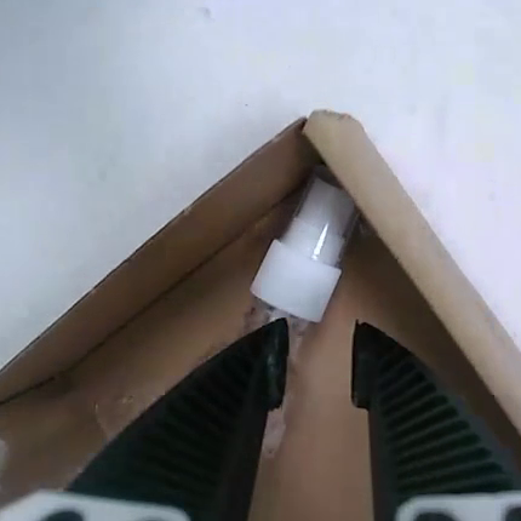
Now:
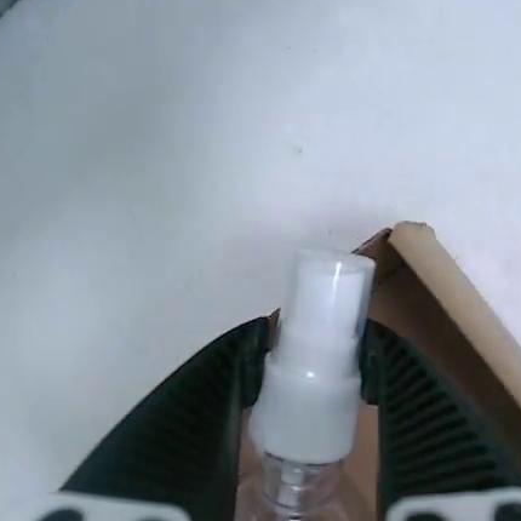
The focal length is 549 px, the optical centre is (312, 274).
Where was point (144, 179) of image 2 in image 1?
[42, 48]
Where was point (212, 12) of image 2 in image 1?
out of view
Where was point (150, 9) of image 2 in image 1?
out of view
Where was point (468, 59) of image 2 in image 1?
out of view
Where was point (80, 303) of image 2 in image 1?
out of view
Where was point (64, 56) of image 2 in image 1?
out of view
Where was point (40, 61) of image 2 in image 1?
out of view
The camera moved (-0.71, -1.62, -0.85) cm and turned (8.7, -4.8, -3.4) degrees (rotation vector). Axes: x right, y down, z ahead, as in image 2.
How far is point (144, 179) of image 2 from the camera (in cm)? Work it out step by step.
In image 1: (42, 48)
Lens distortion: small
With the camera's turn undone = (42, 48) rotated by (-8.7, 4.8, 3.4) degrees = (119, 134)
Disparity in y = 134 − 179 = -45 px
Pixels from centre = 134 − 274 = -140 px
Depth = (focal length × move down − pixels from centre × move ahead) / disparity = (549 × (-1.62) − (-140) × (-0.85)) / (-45) = (-889.38 − 119) / (-45) = -1008.38 / (-45) = 22.4 cm
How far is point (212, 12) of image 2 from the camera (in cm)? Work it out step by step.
In image 1: out of view, so can't triangulate
Depth by eye ≈ 21.2 cm
